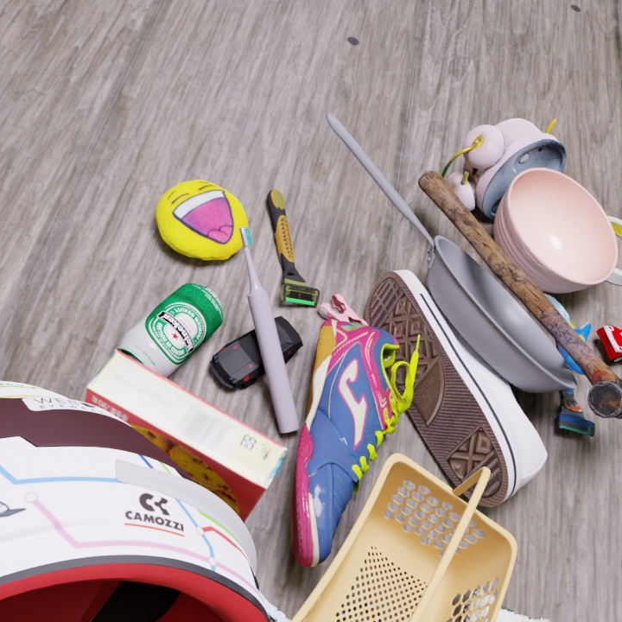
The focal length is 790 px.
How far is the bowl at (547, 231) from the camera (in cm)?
90.2
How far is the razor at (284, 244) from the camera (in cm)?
82.4
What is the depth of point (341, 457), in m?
0.632
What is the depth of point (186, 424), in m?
0.581
